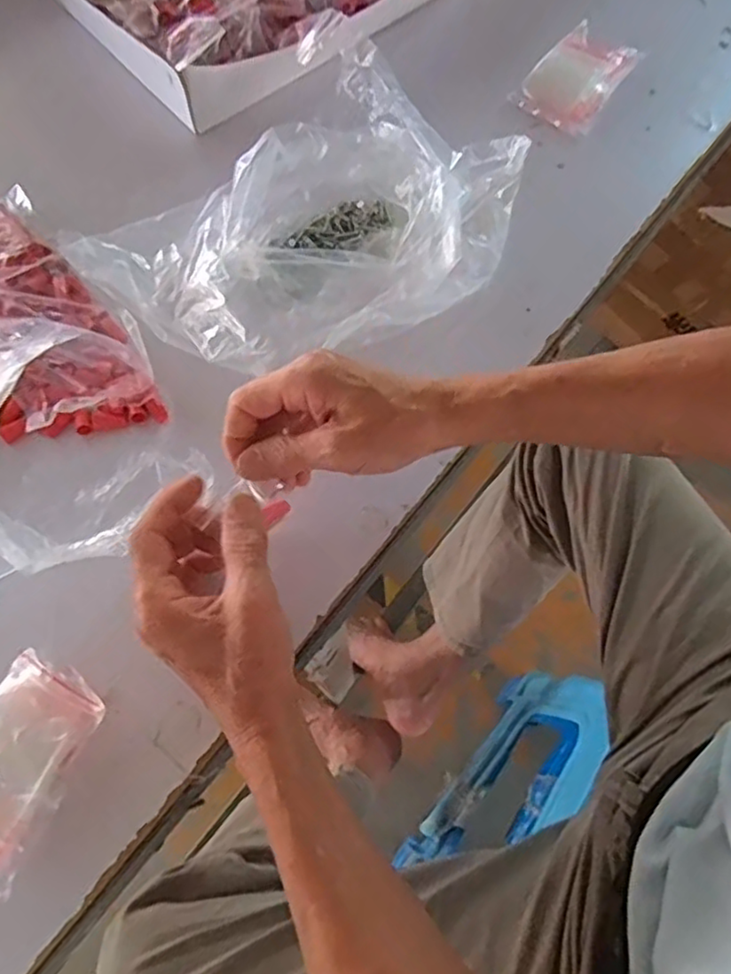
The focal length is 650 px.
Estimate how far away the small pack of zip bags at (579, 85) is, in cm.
57.0
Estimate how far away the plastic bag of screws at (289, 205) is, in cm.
48.4
